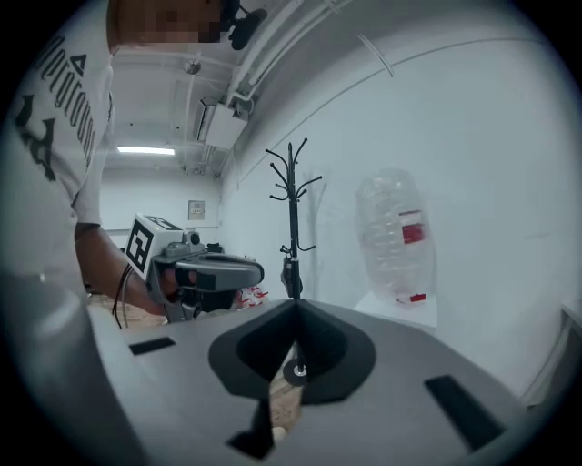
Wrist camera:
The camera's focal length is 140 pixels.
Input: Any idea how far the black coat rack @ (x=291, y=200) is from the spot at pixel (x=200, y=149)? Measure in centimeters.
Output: About 330.5 centimeters
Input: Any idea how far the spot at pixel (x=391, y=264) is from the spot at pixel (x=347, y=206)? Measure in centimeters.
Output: About 47.7 centimeters
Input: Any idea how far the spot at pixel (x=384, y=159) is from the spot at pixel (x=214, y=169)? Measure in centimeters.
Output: About 444.0 centimeters
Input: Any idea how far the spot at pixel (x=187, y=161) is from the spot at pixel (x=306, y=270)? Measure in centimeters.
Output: About 398.4 centimeters
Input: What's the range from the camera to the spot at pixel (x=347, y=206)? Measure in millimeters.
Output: About 804 millimeters
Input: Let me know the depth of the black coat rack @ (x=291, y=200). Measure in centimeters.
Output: About 85.2 centimeters
